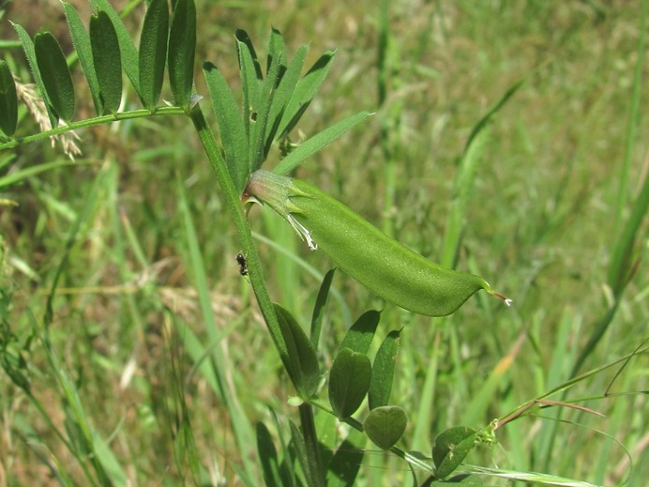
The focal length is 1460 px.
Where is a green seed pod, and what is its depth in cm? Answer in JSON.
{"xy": [364, 250], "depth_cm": 20.6}
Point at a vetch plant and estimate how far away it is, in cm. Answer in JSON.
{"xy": [249, 120], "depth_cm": 22.3}
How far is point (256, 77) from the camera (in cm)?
22.6
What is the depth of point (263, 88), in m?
0.227
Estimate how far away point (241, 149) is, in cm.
22.0
